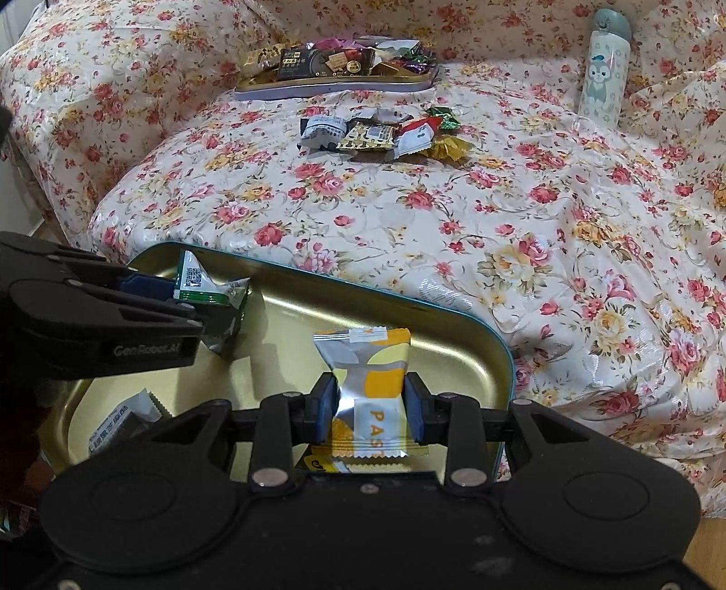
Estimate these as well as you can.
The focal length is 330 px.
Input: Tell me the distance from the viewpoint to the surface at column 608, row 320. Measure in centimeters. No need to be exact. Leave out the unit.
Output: 18
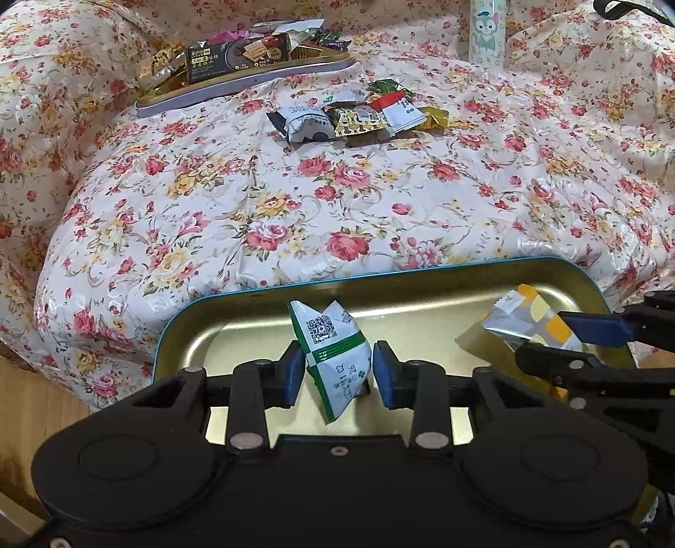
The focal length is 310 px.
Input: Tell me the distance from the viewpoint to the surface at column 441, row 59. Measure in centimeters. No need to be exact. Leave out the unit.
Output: 38
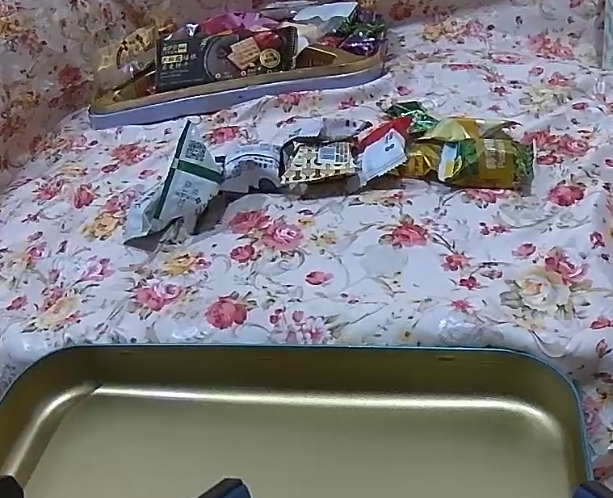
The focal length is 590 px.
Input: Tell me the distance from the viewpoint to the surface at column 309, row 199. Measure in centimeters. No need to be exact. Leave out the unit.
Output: 42
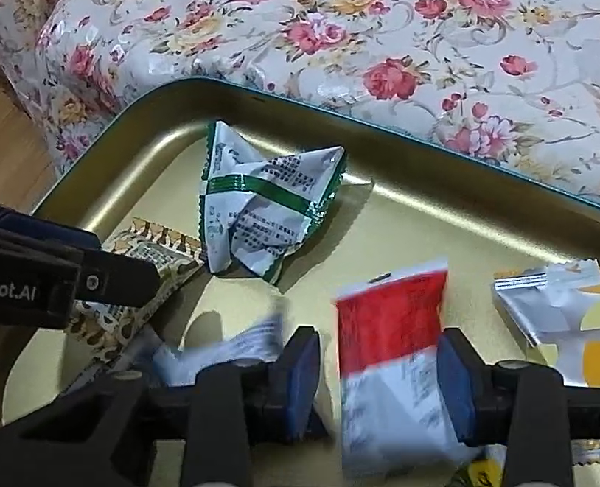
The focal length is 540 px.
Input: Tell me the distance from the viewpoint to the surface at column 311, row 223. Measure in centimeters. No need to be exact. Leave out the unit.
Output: 23
